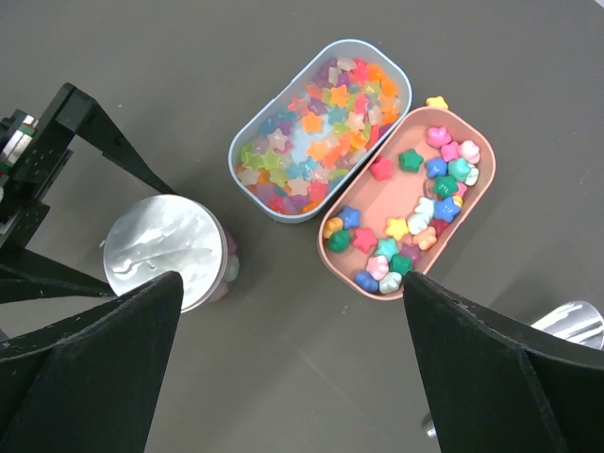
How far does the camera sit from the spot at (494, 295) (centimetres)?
36.8
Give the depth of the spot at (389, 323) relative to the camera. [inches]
14.1
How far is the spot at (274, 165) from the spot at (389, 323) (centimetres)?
18.9
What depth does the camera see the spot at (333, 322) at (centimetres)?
35.6
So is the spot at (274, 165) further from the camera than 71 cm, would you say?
nope
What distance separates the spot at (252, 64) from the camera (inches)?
15.4
